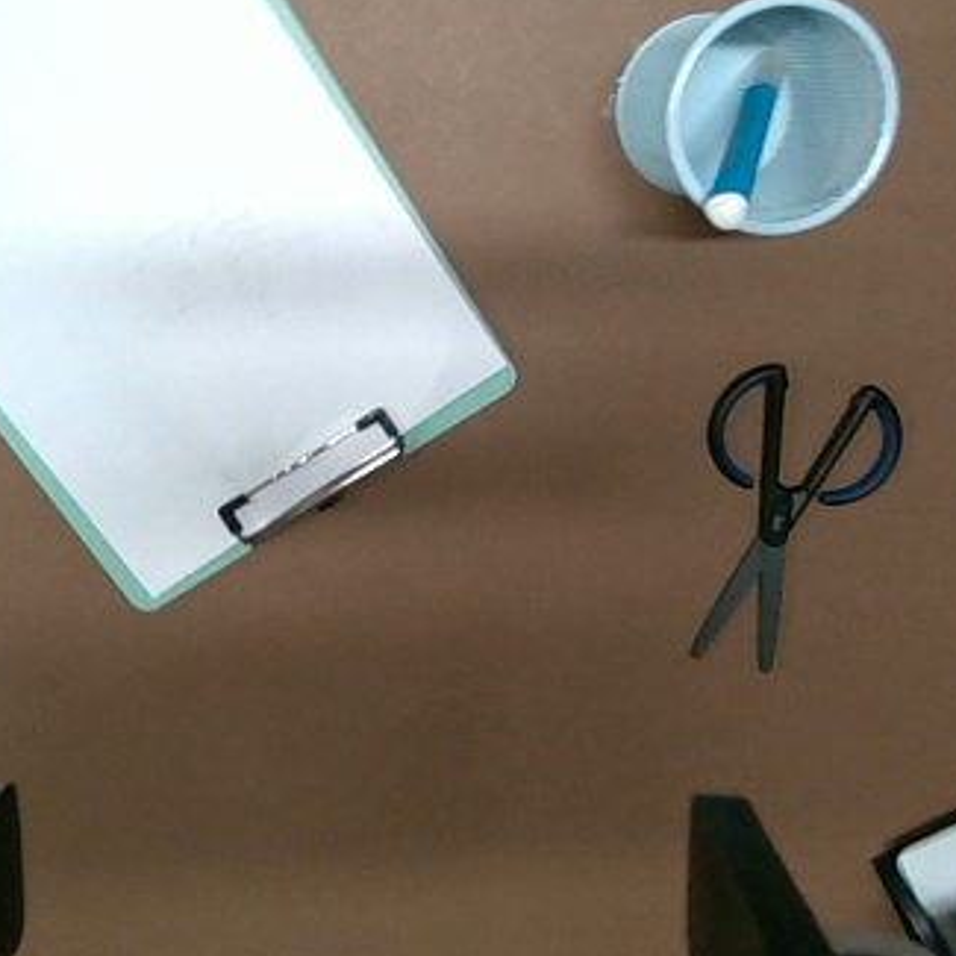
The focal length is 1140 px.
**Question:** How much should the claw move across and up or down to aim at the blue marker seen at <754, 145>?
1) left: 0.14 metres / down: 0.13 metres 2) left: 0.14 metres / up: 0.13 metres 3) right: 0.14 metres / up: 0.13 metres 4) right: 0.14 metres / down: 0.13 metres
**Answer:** 3

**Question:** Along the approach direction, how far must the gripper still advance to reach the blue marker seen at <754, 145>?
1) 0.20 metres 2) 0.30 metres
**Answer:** 2

